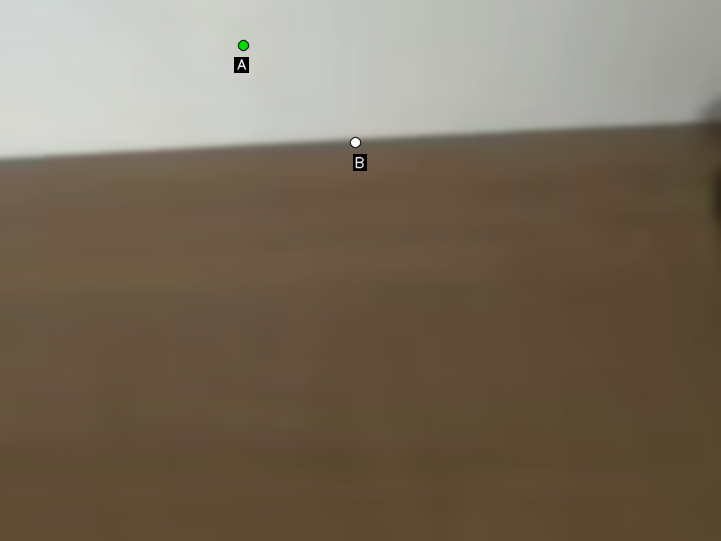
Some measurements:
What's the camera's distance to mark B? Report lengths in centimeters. 62.1 cm
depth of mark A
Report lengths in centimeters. 60.0 cm
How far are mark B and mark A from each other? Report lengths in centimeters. 7.8 cm
